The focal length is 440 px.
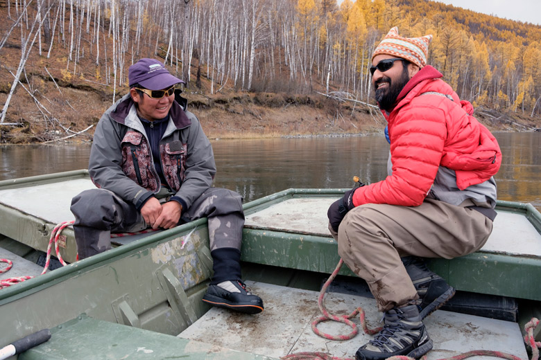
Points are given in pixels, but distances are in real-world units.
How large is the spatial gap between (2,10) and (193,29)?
542 inches

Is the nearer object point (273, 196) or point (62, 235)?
point (62, 235)

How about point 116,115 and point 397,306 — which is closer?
point 397,306

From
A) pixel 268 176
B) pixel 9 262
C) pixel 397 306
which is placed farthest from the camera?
pixel 268 176

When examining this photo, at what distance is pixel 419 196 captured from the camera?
1.87 m

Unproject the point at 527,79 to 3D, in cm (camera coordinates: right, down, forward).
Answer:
(4258, -1661, 7281)

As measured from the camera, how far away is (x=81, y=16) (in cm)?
3222

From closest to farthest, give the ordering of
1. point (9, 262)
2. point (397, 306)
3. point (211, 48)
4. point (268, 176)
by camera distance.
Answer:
point (397, 306) < point (9, 262) < point (268, 176) < point (211, 48)

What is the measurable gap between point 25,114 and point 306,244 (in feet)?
68.8

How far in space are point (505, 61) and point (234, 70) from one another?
6071 cm

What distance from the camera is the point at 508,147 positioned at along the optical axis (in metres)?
21.5

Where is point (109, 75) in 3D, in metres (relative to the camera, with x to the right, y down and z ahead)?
(-10.43, -6.82, 28.53)

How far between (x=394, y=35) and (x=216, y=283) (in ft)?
5.04

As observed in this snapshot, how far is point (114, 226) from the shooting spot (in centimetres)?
254

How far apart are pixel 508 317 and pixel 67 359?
195cm

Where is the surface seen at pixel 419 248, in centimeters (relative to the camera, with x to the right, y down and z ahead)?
(65, 30, 193)

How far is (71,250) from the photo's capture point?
2713 mm

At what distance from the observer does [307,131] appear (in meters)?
32.0

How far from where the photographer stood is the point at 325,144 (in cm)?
2311

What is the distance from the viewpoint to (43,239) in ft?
9.78

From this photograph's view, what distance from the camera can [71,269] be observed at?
1.75 meters

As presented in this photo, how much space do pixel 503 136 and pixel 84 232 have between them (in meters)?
38.1

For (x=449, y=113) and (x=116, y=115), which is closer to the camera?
(x=449, y=113)
